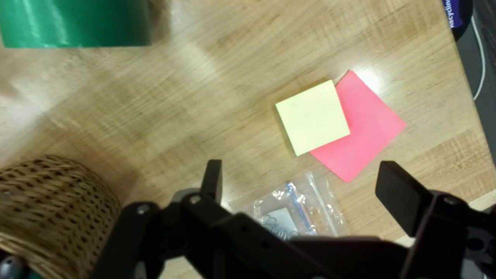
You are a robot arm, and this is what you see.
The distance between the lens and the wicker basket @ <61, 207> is 7.6 in.
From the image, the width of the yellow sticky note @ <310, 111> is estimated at 2.0 in.
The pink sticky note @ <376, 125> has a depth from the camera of 10.2 in.
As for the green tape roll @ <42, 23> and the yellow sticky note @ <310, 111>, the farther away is the yellow sticky note.
